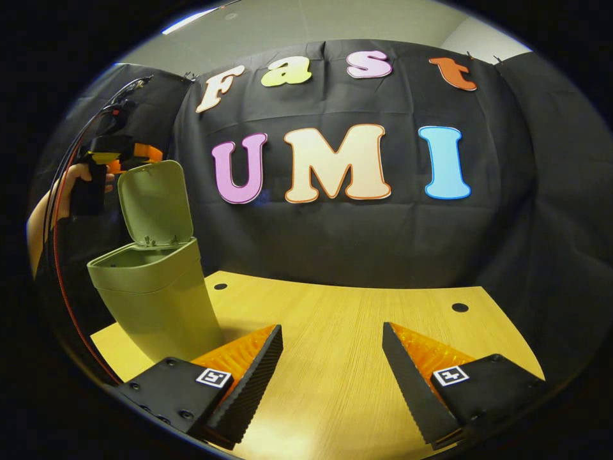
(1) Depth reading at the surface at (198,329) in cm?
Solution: 30.3 centimetres
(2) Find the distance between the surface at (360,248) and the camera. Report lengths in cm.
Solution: 68.3 centimetres
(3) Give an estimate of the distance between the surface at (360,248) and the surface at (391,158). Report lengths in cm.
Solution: 35.6 centimetres
